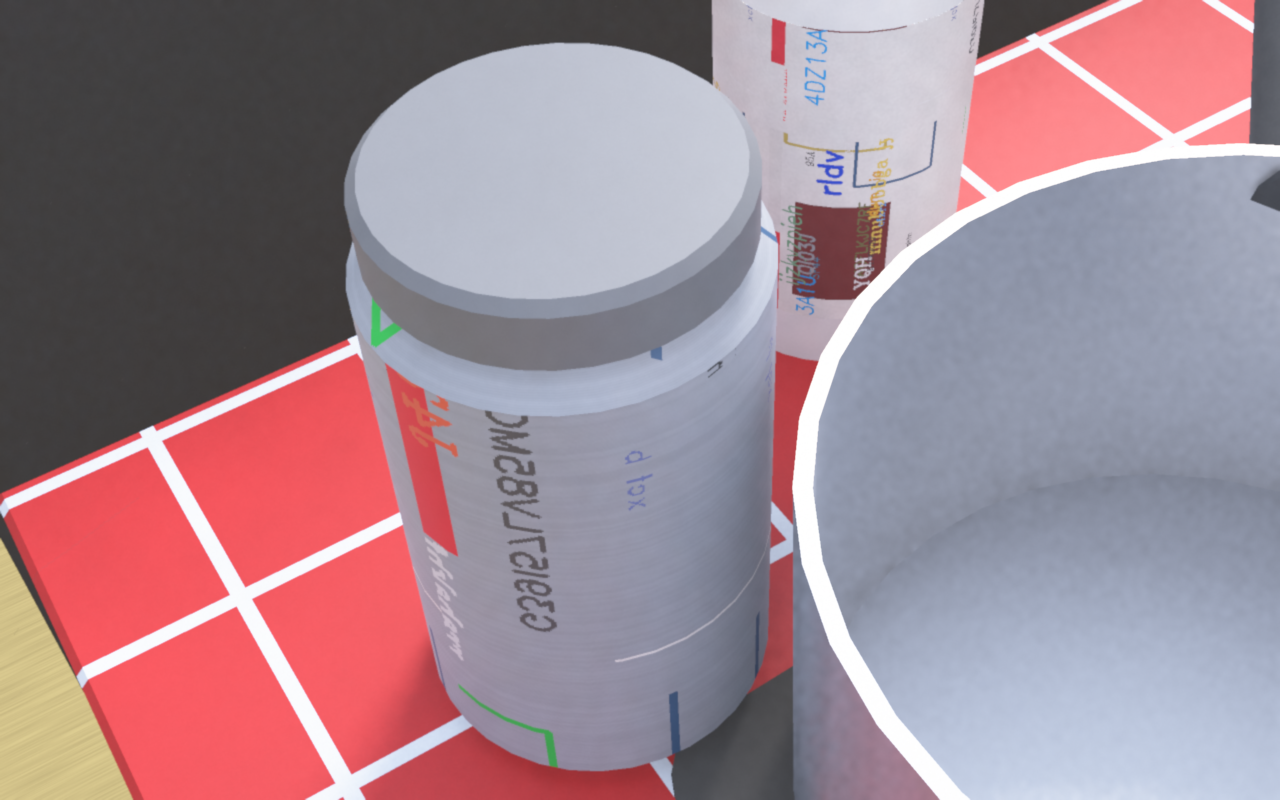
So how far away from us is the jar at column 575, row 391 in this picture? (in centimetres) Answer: 25.0 cm
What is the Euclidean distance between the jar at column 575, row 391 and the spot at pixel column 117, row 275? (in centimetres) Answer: 34.9 cm
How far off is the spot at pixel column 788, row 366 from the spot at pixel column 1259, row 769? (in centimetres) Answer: 14.5 cm
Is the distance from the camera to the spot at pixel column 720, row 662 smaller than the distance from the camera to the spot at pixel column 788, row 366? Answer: yes
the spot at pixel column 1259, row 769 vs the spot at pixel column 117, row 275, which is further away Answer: the spot at pixel column 117, row 275
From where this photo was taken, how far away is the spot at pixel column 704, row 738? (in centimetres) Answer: 34.0 cm
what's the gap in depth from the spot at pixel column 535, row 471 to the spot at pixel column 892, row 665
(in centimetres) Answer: 8.5 cm
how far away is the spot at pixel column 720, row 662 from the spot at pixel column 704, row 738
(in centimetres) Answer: 2.9 cm
